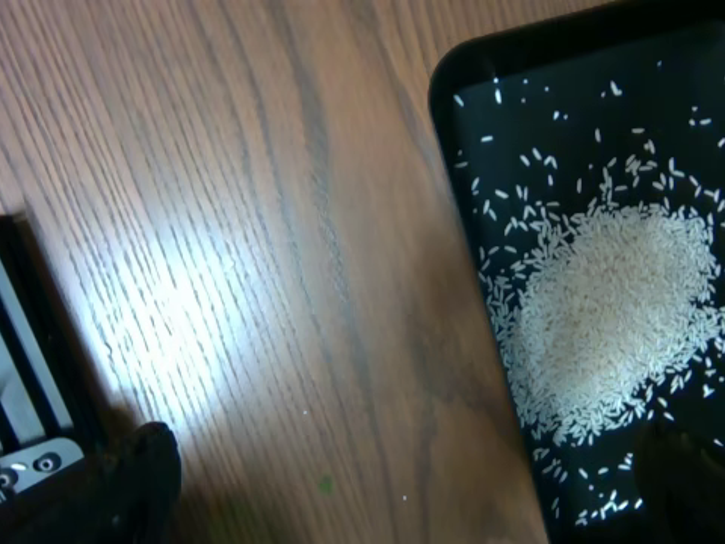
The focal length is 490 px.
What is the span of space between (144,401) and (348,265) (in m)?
0.124

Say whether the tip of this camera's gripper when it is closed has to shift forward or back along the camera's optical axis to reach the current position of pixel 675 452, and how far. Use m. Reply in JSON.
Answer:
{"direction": "back", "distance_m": 0.021}

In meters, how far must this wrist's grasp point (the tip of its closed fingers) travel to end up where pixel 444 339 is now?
0.164

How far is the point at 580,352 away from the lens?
253 mm

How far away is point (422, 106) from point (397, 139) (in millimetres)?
21

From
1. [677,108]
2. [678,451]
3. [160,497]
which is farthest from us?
[677,108]

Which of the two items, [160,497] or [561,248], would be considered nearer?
[160,497]

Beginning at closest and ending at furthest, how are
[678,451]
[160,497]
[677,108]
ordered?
[678,451]
[160,497]
[677,108]

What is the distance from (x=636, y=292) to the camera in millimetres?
250

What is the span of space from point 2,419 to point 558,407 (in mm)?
269

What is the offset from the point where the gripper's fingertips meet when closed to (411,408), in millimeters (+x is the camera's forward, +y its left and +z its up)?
(164, -19, -38)

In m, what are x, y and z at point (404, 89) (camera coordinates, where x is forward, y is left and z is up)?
(0.243, -0.021, 0.091)

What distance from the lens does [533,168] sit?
244 mm

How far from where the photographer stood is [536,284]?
9.81 inches

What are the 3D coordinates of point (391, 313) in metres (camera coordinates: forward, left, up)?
(0.254, -0.016, -0.021)

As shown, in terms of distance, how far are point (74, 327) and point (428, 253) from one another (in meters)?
0.179

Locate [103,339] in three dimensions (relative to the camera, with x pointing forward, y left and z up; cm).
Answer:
(25.3, 12.8, -3.3)

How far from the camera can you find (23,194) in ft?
0.810

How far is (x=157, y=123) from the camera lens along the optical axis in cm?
24.4

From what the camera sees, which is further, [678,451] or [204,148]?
[204,148]

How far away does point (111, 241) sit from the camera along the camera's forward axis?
249 millimetres

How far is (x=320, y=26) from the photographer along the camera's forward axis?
0.788 ft

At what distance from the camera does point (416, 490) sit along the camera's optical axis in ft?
0.862

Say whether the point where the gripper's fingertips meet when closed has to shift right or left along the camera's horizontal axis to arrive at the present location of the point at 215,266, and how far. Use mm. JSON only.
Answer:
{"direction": "left", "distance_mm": 80}

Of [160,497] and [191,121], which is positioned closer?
[160,497]

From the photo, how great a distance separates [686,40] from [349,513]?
30.5 cm

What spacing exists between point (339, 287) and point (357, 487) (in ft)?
0.354
